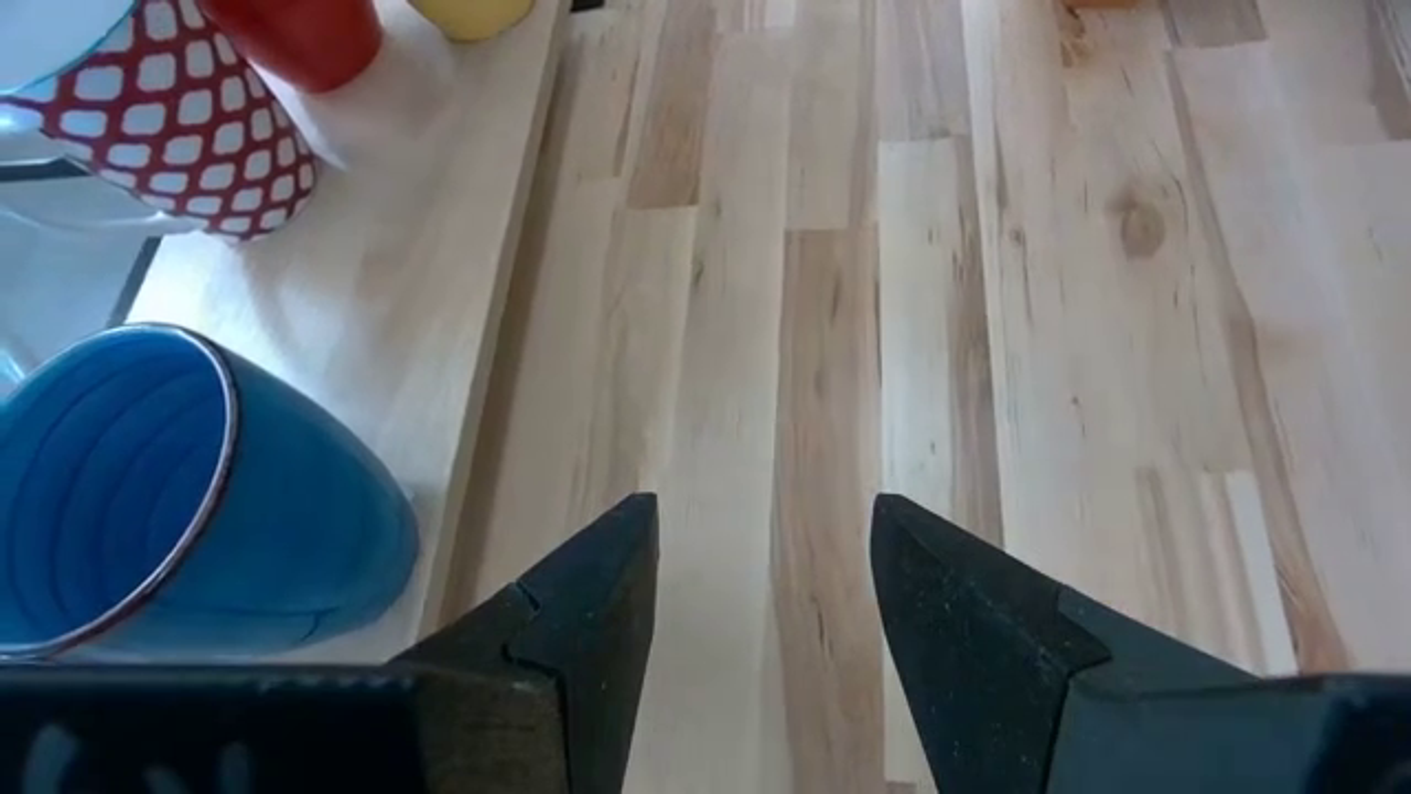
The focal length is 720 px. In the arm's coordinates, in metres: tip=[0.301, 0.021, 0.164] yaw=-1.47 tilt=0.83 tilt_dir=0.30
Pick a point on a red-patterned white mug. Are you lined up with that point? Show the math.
Red-patterned white mug: at (135, 84)
Where the gripper would land if lowered vertically: (845, 661)
Offset right in the image ~ -0.236 m
Offset up in the image ~ 0.194 m
Image right, in the arm's axes = (cos(yaw), sin(yaw)) = (cos(-1.47), sin(-1.47)) = (0.101, -0.995)
Image up, in the arm's axes = (-sin(yaw), cos(yaw)) = (0.995, 0.101)
Move = offset right * image right + offset up * image up = -0.236 * (0.101, -0.995) + 0.194 * (0.995, 0.101) = (0.169, 0.254) m
Target = tip + move = (0.301, 0.021) + (0.169, 0.254) = (0.470, 0.275) m
Length of the move = sqrt(0.169**2 + 0.254**2) = 0.305 m
Lined up (within 0.02 m)? 0.305 >= 0.02, so no
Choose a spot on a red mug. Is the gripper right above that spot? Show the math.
Red mug: at (311, 40)
Where the gripper would land if lowered vertically: (845, 661)
Offset right in the image ~ -0.229 m
Offset up in the image ~ 0.287 m
Image right, in the arm's axes = (cos(yaw), sin(yaw)) = (cos(-1.47), sin(-1.47)) = (0.101, -0.995)
Image up, in the arm's axes = (-sin(yaw), cos(yaw)) = (0.995, 0.101)
Move = offset right * image right + offset up * image up = -0.229 * (0.101, -0.995) + 0.287 * (0.995, 0.101) = (0.262, 0.257) m
Target = tip + move = (0.301, 0.021) + (0.262, 0.257) = (0.563, 0.278) m
Length of the move = sqrt(0.262**2 + 0.257**2) = 0.367 m
Lined up (within 0.02 m)? 0.367 >= 0.02, so no
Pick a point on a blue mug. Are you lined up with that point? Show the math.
Blue mug: at (208, 521)
Where the gripper would land if lowered vertically: (845, 661)
Offset right in the image ~ -0.135 m
Offset up in the image ~ 0.018 m
Image right, in the arm's axes = (cos(yaw), sin(yaw)) = (cos(-1.47), sin(-1.47)) = (0.101, -0.995)
Image up, in the arm's axes = (-sin(yaw), cos(yaw)) = (0.995, 0.101)
Move = offset right * image right + offset up * image up = -0.135 * (0.101, -0.995) + 0.018 * (0.995, 0.101) = (0.004, 0.136) m
Target = tip + move = (0.301, 0.021) + (0.004, 0.136) = (0.305, 0.157) m
Length of the move = sqrt(0.004**2 + 0.136**2) = 0.136 m
Lined up (within 0.02 m)? 0.136 >= 0.02, so no
